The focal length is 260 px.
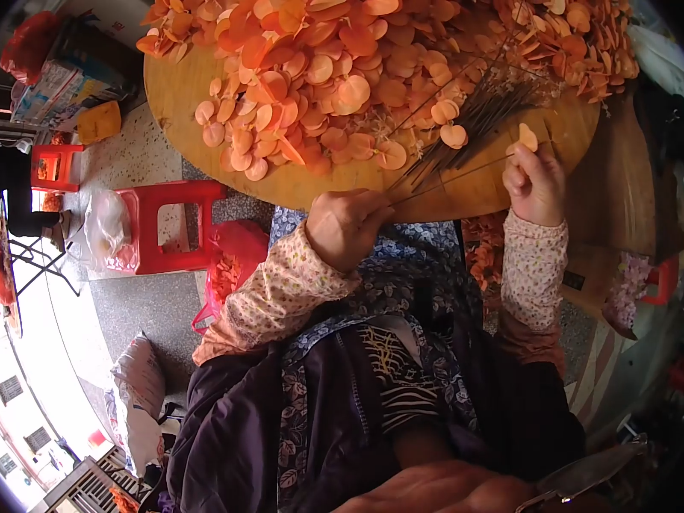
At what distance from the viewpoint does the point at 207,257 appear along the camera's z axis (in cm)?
94.3

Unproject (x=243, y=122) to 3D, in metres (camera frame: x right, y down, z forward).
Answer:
(-0.126, -0.172, 0.288)

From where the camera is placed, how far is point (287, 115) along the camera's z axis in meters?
0.263

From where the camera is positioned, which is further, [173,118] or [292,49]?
[173,118]

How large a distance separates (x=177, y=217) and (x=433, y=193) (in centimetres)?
122.2

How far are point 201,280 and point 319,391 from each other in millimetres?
1159

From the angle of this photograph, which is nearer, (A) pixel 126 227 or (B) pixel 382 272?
(B) pixel 382 272

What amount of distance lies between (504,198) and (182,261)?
3.211ft

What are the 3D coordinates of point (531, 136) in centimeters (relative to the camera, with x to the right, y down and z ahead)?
(17.9, -11.0, 17.8)

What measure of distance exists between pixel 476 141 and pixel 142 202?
2.794 ft

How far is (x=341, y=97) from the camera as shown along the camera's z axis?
0.255 metres

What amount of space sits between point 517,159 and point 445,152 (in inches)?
3.80

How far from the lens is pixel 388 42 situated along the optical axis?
23.5cm

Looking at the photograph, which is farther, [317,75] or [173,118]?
[173,118]

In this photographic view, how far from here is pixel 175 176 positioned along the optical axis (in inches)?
41.91

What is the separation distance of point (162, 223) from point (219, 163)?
1.088 m

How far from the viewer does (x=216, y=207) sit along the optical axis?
3.537 ft

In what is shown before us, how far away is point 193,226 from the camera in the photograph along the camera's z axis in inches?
42.72

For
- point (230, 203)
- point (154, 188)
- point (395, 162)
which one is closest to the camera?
point (395, 162)

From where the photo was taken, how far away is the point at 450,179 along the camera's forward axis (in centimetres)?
28.9

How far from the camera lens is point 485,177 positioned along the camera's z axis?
0.924 feet

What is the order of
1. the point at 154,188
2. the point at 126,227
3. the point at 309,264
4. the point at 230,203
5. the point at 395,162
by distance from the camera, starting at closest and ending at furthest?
the point at 309,264 → the point at 395,162 → the point at 126,227 → the point at 154,188 → the point at 230,203

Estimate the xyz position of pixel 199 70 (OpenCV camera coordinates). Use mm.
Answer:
(-223, -293, 290)
